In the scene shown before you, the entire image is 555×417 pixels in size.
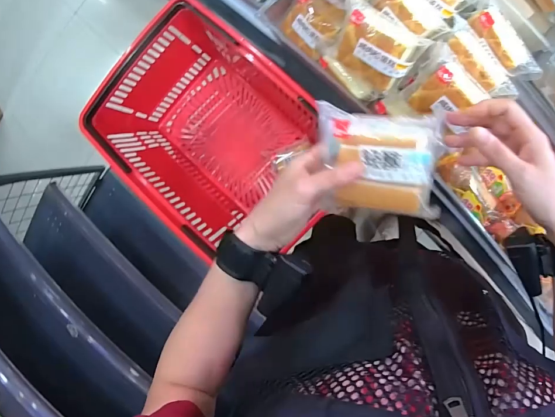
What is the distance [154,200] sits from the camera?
0.64 metres

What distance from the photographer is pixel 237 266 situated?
13.25 inches

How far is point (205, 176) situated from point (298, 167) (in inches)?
22.76

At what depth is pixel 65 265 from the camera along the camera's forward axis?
99.9 centimetres

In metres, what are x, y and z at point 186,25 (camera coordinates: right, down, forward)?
(-0.192, -0.370, 0.647)

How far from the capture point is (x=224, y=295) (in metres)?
0.34

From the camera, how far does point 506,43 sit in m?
0.33

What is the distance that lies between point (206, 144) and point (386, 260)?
0.64m

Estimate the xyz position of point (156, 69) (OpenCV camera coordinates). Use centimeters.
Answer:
(-26.0, -29.3, 69.1)

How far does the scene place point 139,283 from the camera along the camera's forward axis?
926mm

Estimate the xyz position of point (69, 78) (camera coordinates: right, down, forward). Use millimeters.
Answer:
(-1378, -863, 1957)

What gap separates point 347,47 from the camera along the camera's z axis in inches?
15.71

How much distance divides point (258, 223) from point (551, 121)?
1.496ft

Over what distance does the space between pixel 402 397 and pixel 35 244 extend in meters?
1.21

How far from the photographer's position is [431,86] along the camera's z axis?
366 mm

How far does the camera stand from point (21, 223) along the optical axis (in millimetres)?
972
